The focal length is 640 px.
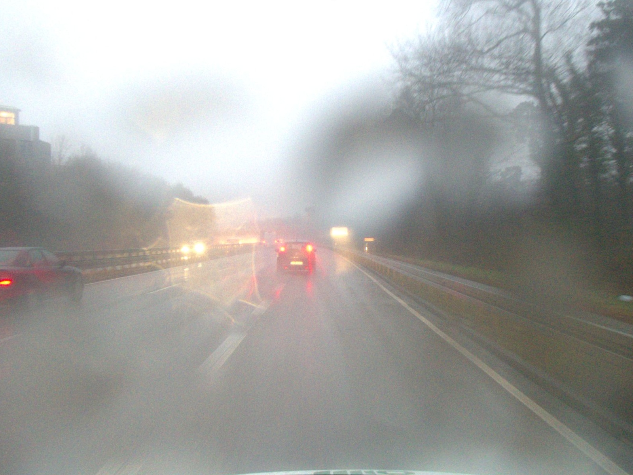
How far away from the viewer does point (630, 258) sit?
18.8 m

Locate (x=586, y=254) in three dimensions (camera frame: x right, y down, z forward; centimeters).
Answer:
(1009, 60, 2365)

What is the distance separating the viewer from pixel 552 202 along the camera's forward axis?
30.8 m

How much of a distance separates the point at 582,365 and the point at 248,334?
5.06 meters

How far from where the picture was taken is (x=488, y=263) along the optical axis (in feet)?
112

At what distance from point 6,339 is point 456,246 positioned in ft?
124

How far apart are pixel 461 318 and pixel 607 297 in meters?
8.18

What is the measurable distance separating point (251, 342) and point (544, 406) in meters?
4.67

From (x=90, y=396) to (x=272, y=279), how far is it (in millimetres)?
19729

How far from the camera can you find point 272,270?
2608 centimetres

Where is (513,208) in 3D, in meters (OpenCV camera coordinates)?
(12.19, -1.72, 39.32)

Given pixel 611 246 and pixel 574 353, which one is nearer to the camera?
pixel 574 353

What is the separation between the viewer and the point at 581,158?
32144 millimetres

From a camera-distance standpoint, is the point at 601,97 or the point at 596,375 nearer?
the point at 596,375

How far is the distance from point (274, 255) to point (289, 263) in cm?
70

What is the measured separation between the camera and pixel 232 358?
8.20 metres

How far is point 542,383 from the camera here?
713 centimetres

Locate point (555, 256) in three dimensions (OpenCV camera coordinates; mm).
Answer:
(9829, 755, 26103)

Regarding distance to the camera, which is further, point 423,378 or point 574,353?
point 574,353

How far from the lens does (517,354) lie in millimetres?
8488

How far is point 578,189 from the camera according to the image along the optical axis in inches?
1384

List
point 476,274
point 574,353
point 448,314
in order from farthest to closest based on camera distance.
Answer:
point 476,274, point 448,314, point 574,353

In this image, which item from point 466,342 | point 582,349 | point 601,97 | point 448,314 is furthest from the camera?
point 601,97
